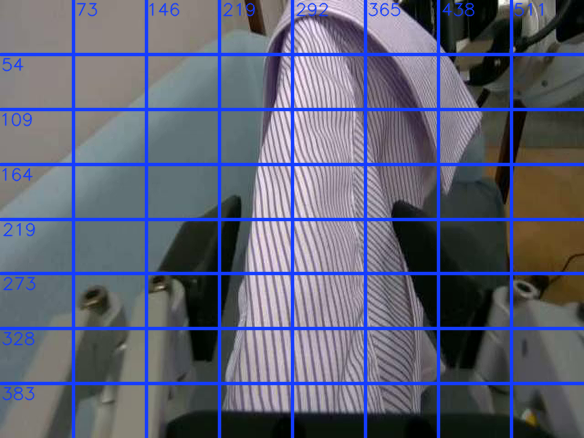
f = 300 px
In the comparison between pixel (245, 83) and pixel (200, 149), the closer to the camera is pixel (200, 149).
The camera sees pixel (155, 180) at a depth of 626 millimetres.
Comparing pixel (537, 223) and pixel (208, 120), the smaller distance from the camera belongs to pixel (208, 120).
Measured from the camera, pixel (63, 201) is 495 millimetres away.
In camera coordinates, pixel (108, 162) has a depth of 555 millimetres.
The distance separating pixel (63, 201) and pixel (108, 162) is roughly 93 millimetres.
